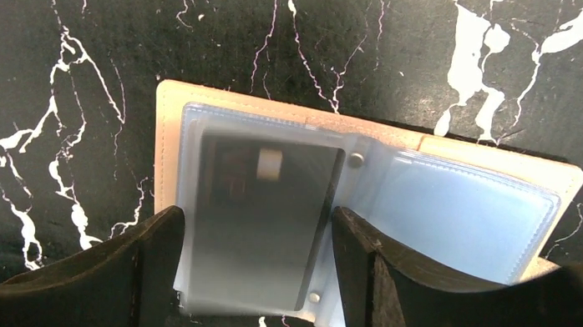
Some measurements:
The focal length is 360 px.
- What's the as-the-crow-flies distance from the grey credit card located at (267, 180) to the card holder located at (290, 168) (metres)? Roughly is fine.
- 0.01m
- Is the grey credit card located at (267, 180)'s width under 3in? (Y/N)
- Y
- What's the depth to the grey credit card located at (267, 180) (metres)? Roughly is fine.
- 0.15m
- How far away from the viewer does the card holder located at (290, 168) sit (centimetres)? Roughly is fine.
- 15cm
